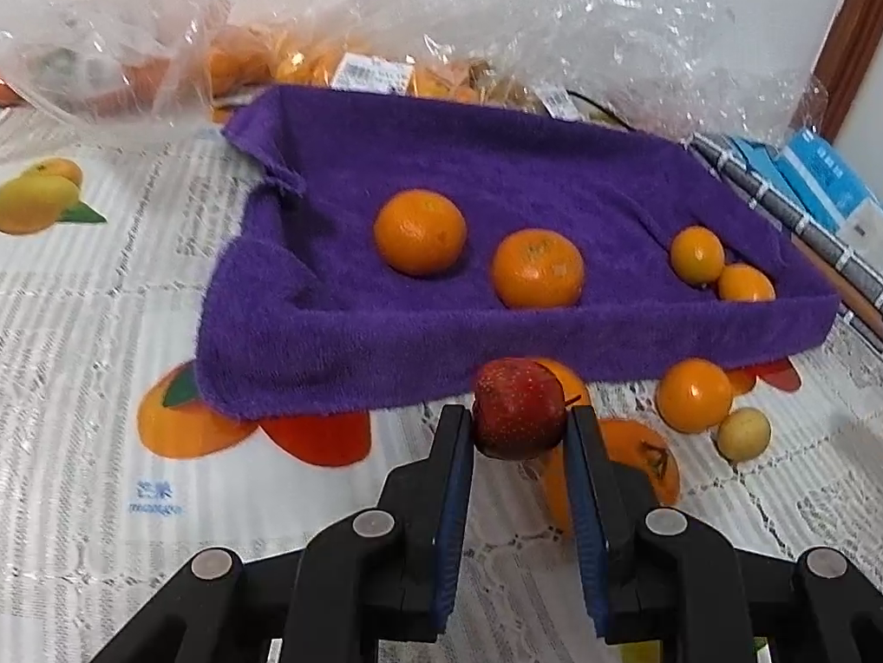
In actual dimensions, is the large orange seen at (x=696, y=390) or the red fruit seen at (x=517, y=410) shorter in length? the red fruit
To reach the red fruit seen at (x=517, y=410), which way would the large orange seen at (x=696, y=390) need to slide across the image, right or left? left
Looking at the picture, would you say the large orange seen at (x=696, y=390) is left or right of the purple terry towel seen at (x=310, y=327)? right
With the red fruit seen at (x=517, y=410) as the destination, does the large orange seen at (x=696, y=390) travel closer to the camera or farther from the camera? closer
